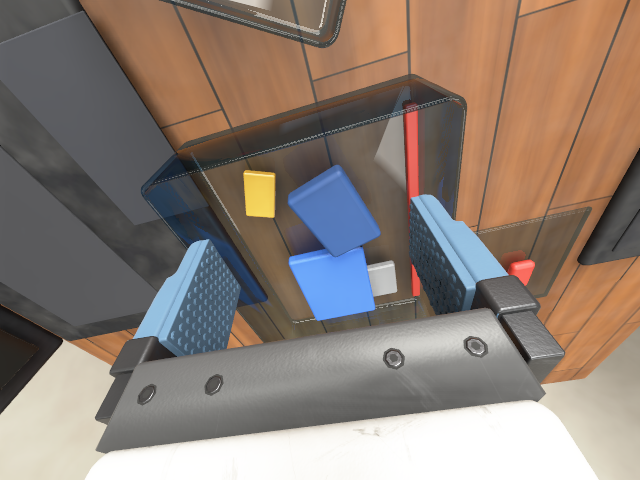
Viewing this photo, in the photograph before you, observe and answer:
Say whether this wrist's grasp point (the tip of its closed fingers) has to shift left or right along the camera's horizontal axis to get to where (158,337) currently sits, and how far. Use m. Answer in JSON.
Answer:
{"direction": "left", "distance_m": 0.051}

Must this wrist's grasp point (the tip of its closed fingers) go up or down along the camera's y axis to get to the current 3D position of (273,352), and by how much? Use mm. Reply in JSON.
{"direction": "down", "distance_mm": 25}

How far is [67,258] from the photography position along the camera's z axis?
0.309 meters

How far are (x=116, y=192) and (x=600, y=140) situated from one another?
487 mm

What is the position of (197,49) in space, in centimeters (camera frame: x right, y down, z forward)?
(-9.3, -14.5, 19.6)

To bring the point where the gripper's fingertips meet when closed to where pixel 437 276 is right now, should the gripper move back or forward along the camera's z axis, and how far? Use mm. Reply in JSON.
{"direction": "back", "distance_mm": 33}

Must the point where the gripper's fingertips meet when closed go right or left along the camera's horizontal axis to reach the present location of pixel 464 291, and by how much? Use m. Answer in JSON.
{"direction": "right", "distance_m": 0.046}

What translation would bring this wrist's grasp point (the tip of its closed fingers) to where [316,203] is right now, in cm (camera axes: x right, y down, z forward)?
(-0.1, -3.8, 10.8)

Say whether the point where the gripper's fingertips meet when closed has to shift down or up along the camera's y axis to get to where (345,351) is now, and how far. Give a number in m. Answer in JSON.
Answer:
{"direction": "down", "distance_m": 0.023}

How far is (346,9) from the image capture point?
0.608 ft

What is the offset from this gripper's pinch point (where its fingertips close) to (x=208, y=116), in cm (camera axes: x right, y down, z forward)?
(-9.6, -11.3, 9.5)

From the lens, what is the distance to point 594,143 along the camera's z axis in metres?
0.260

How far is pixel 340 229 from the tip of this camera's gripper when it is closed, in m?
0.133

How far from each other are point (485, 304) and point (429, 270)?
0.036 meters

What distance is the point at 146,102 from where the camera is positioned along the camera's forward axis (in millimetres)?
217

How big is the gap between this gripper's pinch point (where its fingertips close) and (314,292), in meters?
0.218

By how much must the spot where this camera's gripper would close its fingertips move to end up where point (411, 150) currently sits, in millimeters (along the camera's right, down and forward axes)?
(89, -89, 113)

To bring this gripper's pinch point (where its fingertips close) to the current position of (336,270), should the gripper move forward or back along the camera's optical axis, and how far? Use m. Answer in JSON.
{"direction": "forward", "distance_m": 0.182}

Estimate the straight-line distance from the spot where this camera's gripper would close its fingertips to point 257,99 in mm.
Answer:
161

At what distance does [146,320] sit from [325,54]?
0.217 meters
